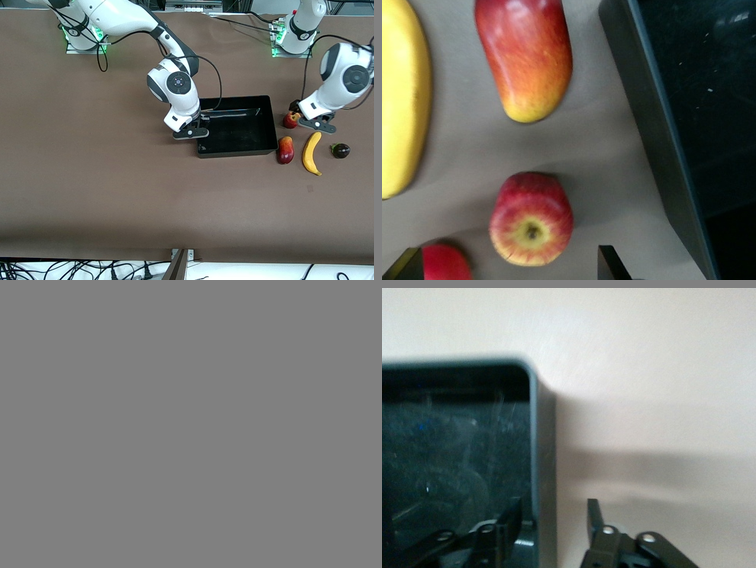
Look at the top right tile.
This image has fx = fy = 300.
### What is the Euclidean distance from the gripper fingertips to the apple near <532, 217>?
57 mm.

